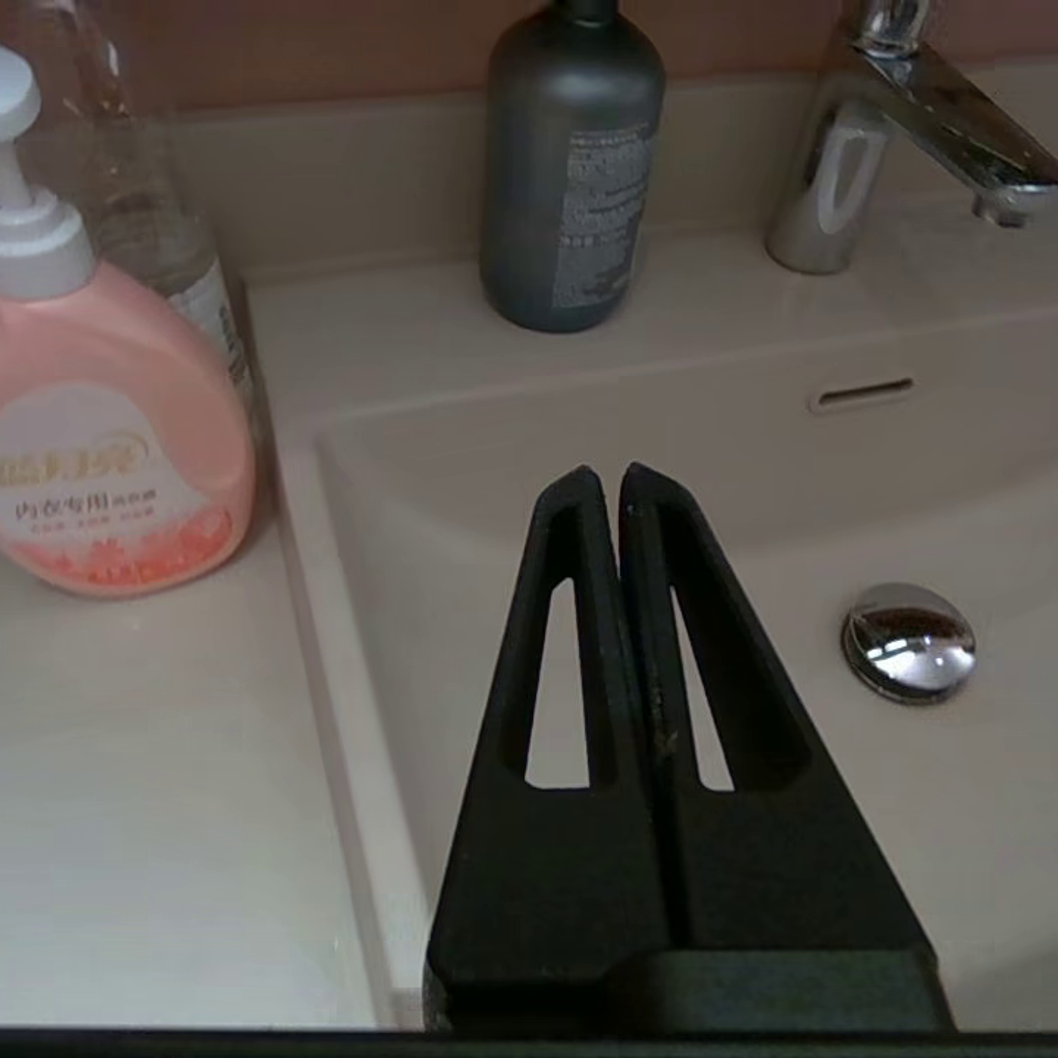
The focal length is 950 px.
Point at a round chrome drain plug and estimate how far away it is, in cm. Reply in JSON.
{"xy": [907, 634], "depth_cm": 48.9}
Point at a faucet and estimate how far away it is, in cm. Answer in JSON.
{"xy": [886, 90], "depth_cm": 45.8}
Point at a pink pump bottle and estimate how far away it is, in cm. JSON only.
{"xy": [96, 431], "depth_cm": 38.3}
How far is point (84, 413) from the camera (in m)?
0.375
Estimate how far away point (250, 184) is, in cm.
50.6
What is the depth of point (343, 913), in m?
0.360
